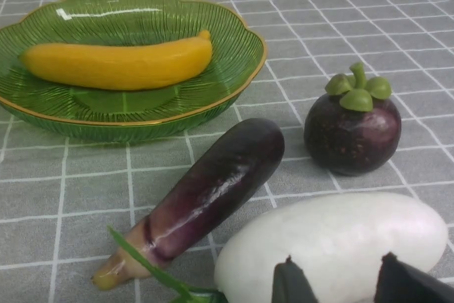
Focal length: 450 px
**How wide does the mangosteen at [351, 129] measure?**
0.062 m

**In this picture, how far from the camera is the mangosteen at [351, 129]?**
0.297 m

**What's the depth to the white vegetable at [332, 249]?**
0.212 m

